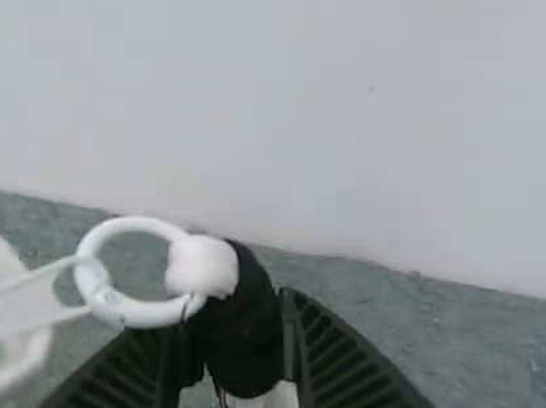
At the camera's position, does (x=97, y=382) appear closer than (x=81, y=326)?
Yes

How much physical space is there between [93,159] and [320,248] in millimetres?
163

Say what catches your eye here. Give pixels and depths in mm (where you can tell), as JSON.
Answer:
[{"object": "white wall", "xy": [378, 28], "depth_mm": 320}, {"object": "white ring", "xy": [134, 272]}]

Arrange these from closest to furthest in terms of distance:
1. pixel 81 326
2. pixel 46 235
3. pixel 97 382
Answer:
pixel 97 382
pixel 81 326
pixel 46 235

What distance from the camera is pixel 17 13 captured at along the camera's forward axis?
33.9cm

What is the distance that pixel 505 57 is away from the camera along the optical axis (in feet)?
1.055

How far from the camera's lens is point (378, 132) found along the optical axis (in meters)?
0.362

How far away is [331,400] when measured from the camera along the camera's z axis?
94 mm

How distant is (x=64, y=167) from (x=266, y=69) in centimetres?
15.4

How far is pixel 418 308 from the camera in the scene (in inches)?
14.86

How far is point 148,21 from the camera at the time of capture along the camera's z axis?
1.099ft

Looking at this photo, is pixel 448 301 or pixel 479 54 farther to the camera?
pixel 448 301

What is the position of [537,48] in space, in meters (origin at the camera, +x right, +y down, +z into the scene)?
(0.142, -0.084, 0.316)

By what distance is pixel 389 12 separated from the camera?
0.313 m

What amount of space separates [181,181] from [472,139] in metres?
0.186

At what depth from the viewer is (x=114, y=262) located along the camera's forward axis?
0.358 meters

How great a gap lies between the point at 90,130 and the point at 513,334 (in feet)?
0.971

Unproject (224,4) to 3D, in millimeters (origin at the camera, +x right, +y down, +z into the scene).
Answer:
(-27, -109, 324)
